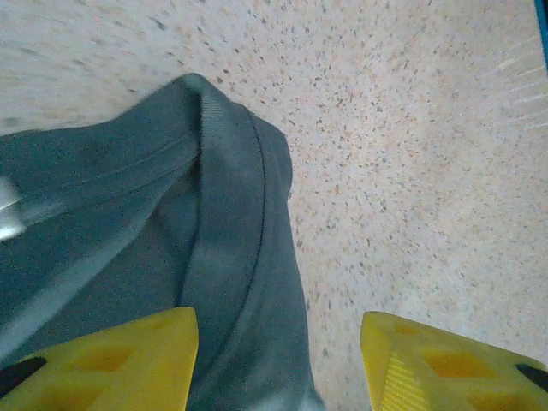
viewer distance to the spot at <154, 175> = 144 mm
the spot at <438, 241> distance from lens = 258 mm
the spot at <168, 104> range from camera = 154 mm
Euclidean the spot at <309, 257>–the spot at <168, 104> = 112 mm
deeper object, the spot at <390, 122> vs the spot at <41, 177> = The spot at <390, 122>
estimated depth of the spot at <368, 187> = 222 mm
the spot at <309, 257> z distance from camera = 195 mm
